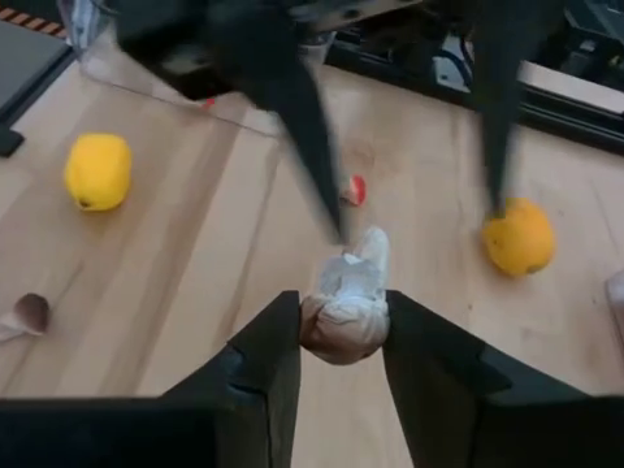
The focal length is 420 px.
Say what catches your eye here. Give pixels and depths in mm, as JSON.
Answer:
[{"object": "white stem", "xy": [363, 265], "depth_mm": 104}, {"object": "small toy mushroom", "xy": [346, 310], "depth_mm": 91}]

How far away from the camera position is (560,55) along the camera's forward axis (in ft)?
6.048

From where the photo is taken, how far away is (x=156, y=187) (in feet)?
1.167

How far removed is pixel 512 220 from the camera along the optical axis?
374 mm

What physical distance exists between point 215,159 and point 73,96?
0.150 metres

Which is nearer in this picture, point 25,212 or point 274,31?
point 274,31

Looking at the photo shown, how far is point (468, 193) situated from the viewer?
455 mm

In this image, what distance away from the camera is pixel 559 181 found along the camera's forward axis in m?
0.511

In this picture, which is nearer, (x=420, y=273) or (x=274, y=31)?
(x=274, y=31)

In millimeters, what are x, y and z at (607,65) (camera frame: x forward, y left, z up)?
(1779, -1235, 703)

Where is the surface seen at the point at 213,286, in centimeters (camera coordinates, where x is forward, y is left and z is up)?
(31.5, 7.4, -4.0)

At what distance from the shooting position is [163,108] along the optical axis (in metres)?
0.415

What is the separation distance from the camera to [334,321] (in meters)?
0.090

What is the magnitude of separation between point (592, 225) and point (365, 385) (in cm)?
34.6

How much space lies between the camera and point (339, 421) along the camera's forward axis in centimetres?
28.1

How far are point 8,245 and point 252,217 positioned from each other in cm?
18.1

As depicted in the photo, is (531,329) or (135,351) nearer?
(135,351)

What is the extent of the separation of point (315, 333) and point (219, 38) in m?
0.100
